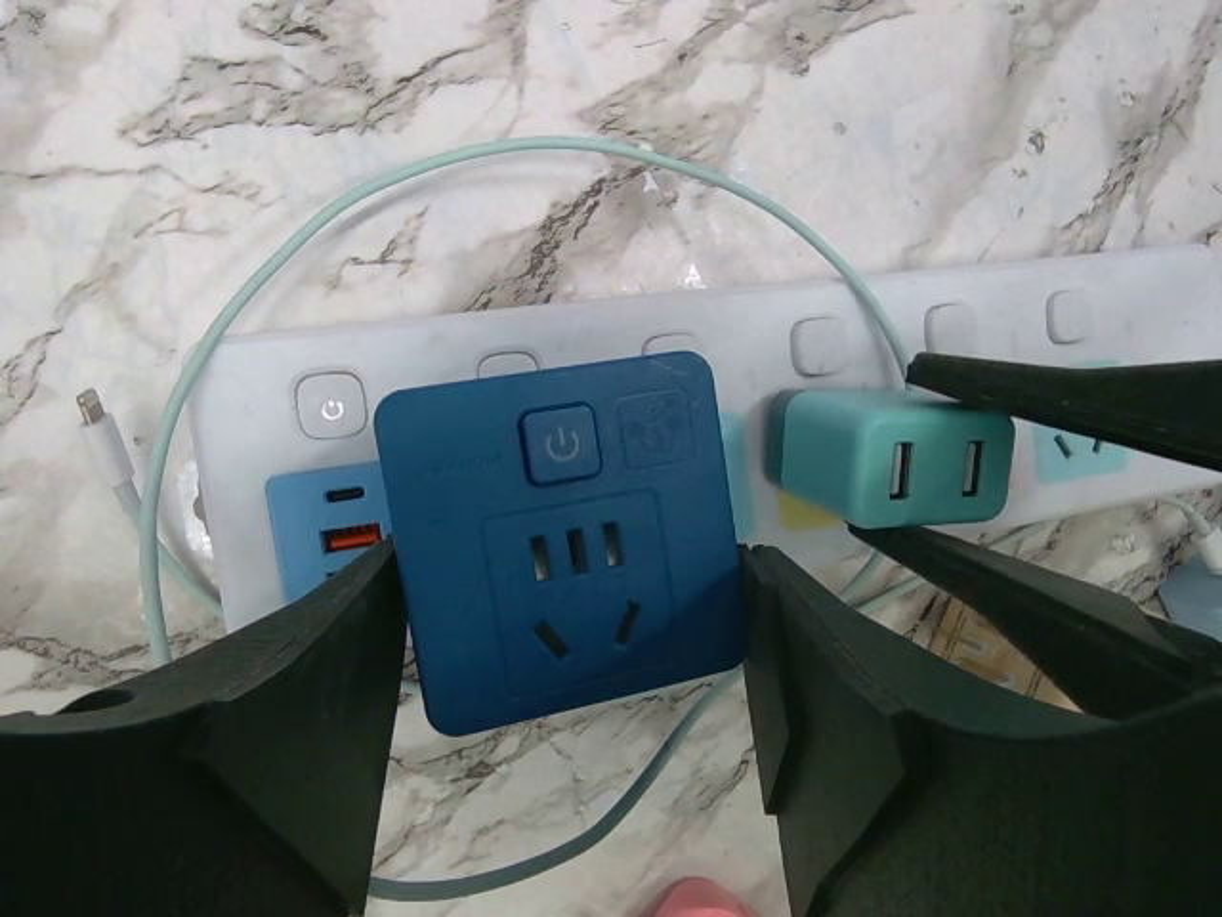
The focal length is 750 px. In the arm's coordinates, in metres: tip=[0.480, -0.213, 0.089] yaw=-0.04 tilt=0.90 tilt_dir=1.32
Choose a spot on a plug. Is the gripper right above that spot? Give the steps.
Plug: pixel (888, 459)
Spot straight below the gripper: (583, 562)
Offset right in the image ≈ 0.063 m
Offset up in the image ≈ 0.021 m
Image right, in the arm's axes = (cos(yaw), sin(yaw)) = (cos(-0.04), sin(-0.04)) = (0.999, -0.040)
Image up, in the arm's axes = (-sin(yaw), cos(yaw)) = (0.040, 0.999)
Move = offset right · image right + offset up · image up = 0.063 · (0.999, -0.040) + 0.021 · (0.040, 0.999) = (0.064, 0.018) m
Goal = tip + move = (0.480, -0.213) + (0.064, 0.018) = (0.544, -0.195) m
Distance to move = √(0.064² + 0.018²) = 0.066 m
Lined up (within 0.02 m)? 0.066 ≥ 0.02, so no
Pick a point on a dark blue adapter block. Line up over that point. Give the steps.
Dark blue adapter block: pixel (558, 497)
Spot straight below the gripper: (583, 562)
Offset right in the image ≈ -0.009 m
Offset up in the image ≈ 0.015 m
Image right, in the arm's axes = (cos(yaw), sin(yaw)) = (cos(-0.04), sin(-0.04)) = (0.999, -0.040)
Image up, in the arm's axes = (-sin(yaw), cos(yaw)) = (0.040, 0.999)
Move = offset right · image right + offset up · image up = -0.009 · (0.999, -0.040) + 0.015 · (0.040, 0.999) = (-0.008, 0.015) m
Goal = tip + move = (0.480, -0.213) + (-0.008, 0.015) = (0.472, -0.198) m
Distance to move = √((-0.008)² + 0.015²) = 0.017 m
Lined up before the move (within 0.02 m)? 0.017 < 0.02, so yes
